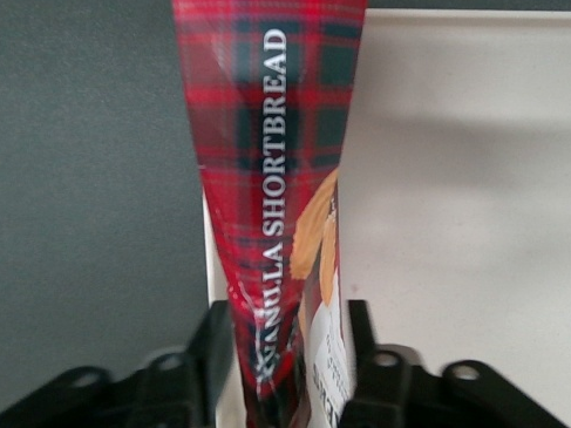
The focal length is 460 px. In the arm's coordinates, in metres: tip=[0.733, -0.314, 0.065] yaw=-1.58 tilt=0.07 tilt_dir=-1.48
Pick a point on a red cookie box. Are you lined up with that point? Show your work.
Red cookie box: pixel (274, 122)
Going straight down, the gripper lands at: (285, 319)
Offset right in the picture ≈ -0.001 m
Offset up in the picture ≈ 0.073 m
Picture right, in the arm's axes = (cos(yaw), sin(yaw)) = (cos(-1.58), sin(-1.58)) = (-0.009, -1.000)
Picture up, in the arm's axes = (-sin(yaw), cos(yaw)) = (1.000, -0.009)
Move = offset right × picture right + offset up × picture up = -0.001 × (-0.009, -1.000) + 0.073 × (1.000, -0.009) = (0.073, 0.000) m
New position = tip + move = (0.733, -0.314) + (0.073, 0.000) = (0.806, -0.314) m
Distance to move = √(0.073² + 0.000²) = 0.073 m
Lined up (within 0.02 m)? 0.073 ≥ 0.02, so no
